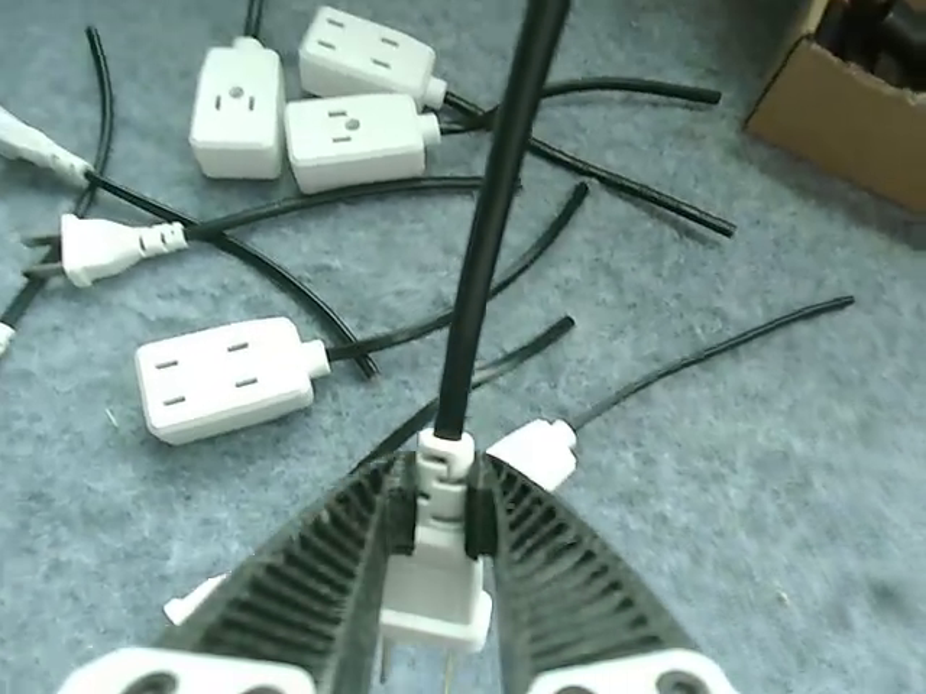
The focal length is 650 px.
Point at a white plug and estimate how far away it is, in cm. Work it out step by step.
Position in the image: (236, 129)
Edges: (195, 107), (283, 109)
Size in pixels = √((283 − 195)² + (109 − 107)²) = 88 px
True size ≈ 3.1 cm
Depth = focal length × true size ÷ size in pixels = 650 × 3.1 ÷ 88 = 22.9 cm
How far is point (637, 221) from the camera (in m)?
0.262
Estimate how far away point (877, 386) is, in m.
0.245
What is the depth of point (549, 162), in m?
0.269
